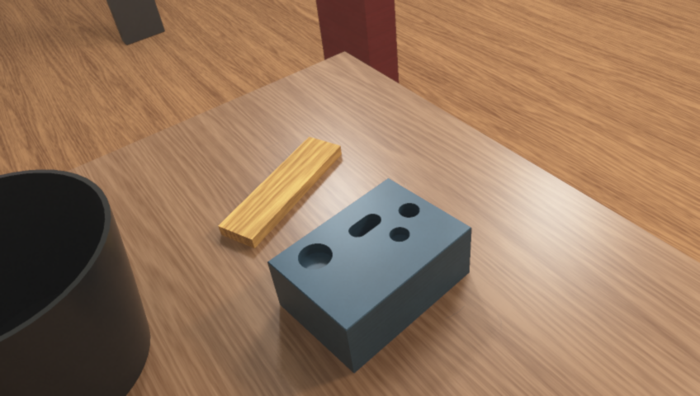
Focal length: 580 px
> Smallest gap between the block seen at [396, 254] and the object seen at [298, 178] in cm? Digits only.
5.2
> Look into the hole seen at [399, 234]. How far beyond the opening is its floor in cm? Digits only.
0.7
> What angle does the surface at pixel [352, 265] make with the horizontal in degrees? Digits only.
0
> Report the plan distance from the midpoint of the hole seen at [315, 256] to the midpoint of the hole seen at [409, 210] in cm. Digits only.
6.5
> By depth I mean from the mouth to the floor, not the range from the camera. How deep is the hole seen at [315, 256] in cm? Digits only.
0.8
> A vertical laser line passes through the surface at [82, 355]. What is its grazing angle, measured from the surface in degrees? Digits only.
7
